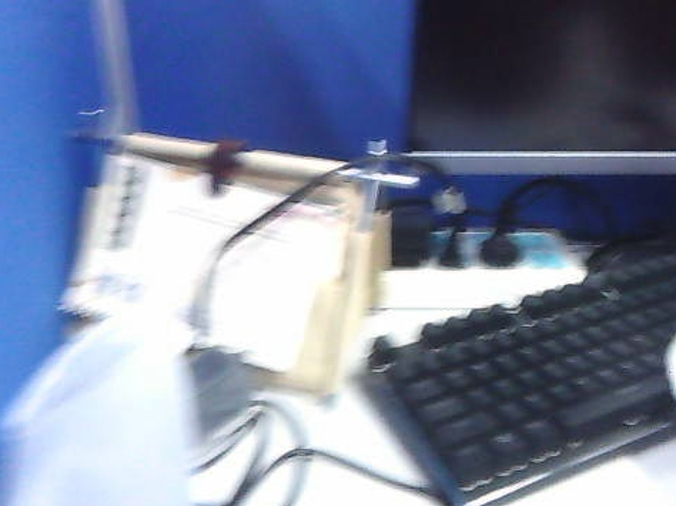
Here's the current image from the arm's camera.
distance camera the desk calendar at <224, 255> ~447 mm
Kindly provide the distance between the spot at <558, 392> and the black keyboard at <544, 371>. ~22 mm
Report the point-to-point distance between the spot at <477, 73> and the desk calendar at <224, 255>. ~212 mm
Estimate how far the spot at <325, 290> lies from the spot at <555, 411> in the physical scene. ~165 mm
